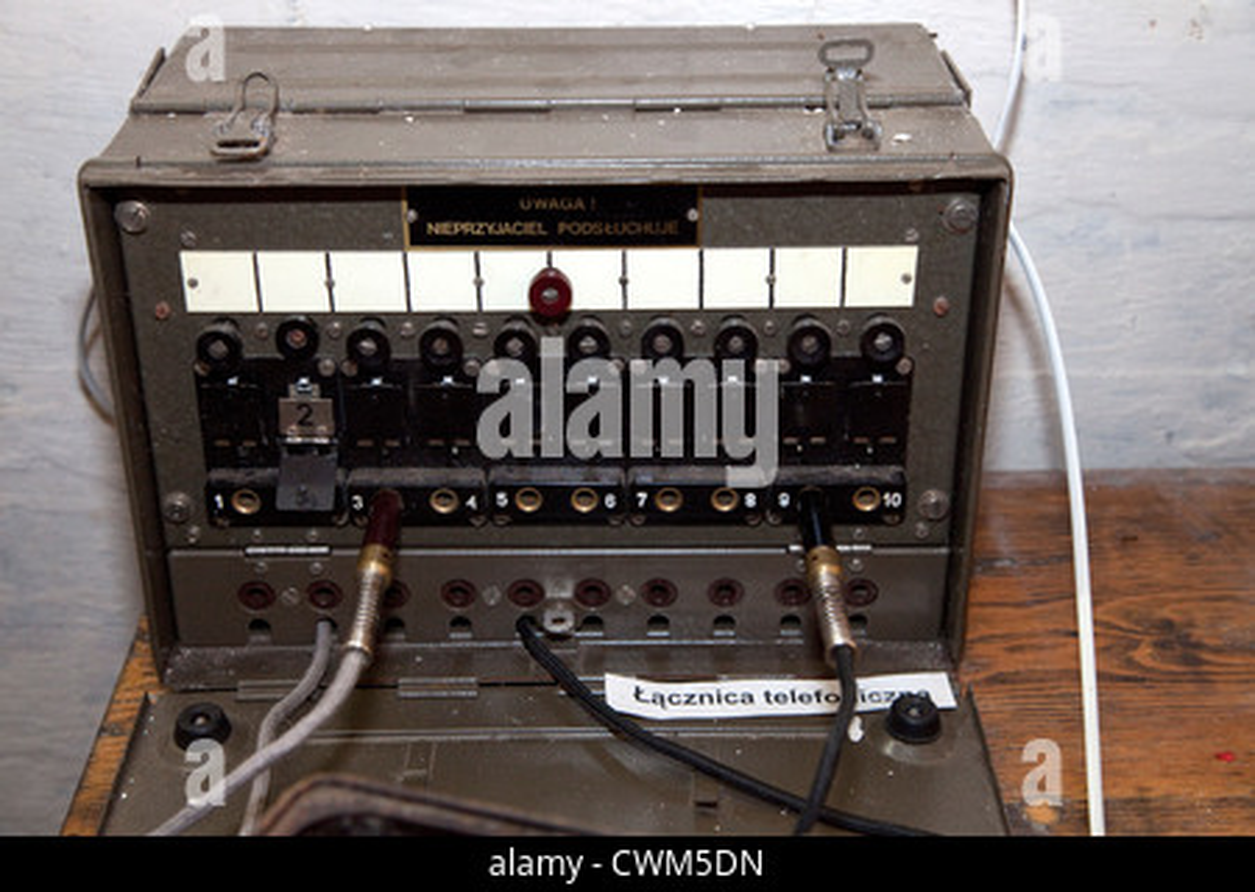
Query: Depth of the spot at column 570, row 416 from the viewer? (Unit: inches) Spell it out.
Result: thirty-eight inches
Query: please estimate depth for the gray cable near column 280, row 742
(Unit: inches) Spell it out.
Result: thirty-five inches
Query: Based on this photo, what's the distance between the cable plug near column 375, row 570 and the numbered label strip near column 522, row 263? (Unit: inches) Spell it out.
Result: six inches
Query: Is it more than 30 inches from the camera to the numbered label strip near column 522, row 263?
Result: yes
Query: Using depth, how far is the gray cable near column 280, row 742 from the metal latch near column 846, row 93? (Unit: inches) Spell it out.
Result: fourteen inches
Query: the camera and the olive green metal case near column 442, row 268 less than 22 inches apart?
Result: no
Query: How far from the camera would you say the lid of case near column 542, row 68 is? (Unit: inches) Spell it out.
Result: forty inches
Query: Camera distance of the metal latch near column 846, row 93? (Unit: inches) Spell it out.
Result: thirty-eight inches
